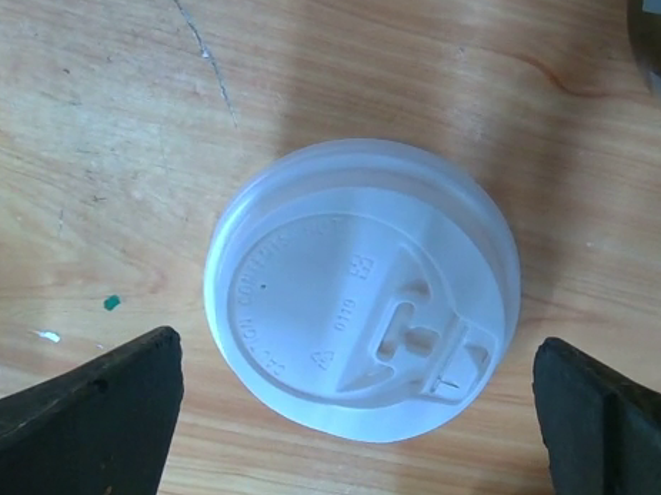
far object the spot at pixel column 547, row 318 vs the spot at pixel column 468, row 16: the spot at pixel column 547, row 318
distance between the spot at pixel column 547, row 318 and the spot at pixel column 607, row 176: 1.8 inches
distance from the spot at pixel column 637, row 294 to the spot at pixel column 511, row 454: 2.7 inches
